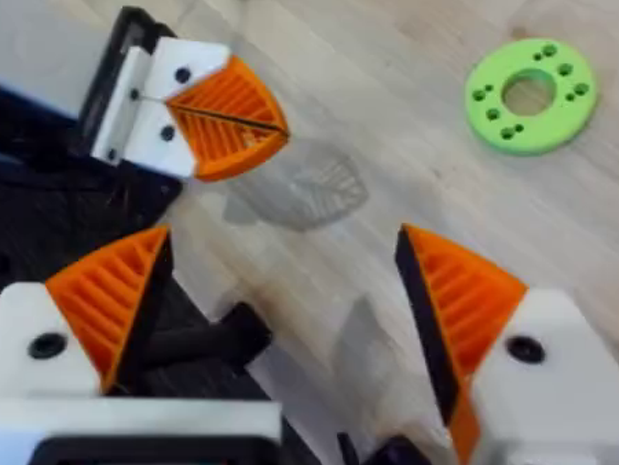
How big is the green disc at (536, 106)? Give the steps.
Physical size ≈ 8.9 cm
Endpoints: (502, 47), (559, 144)
Size in pixels = √((559 − 502)² + (144 − 47)²) = 113 px
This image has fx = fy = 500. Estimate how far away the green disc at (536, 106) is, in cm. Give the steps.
Distance = focal length × physical size / size in pixels = 500 × 8.9 / 113 = 39.4 cm
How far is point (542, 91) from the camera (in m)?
0.394
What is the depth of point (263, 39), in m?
0.502
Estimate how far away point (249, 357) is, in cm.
43.3
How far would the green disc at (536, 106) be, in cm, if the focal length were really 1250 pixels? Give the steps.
Distance = focal length × physical size / size in pixels = 1250 × 8.9 / 113 = 98.5 cm
